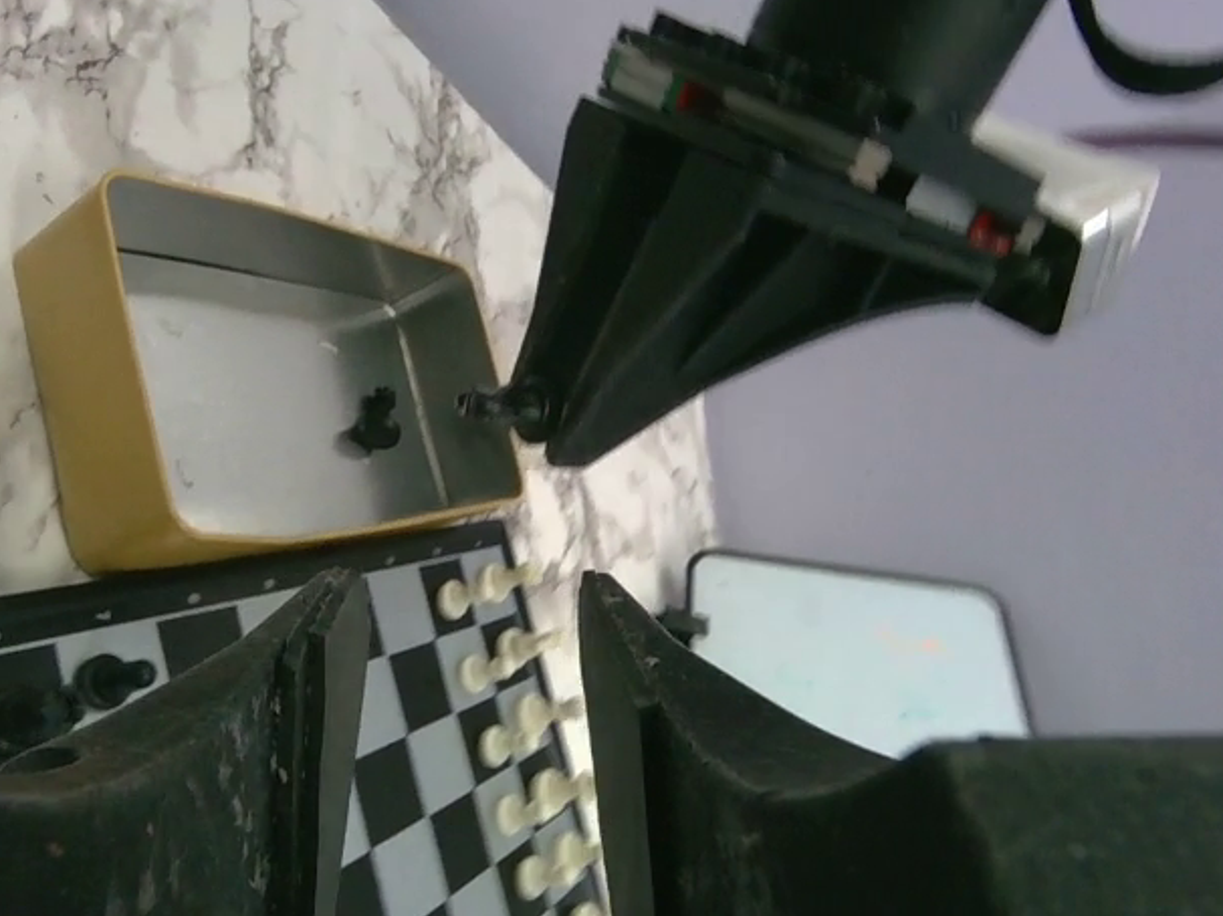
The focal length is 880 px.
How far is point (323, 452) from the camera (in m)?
0.364
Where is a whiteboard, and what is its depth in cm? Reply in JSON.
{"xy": [870, 650], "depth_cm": 55.0}
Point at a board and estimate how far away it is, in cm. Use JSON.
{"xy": [432, 902], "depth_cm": 32.5}
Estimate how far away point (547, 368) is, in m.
0.218
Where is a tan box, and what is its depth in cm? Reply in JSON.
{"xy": [225, 317], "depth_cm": 33.9}
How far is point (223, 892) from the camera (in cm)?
7.4
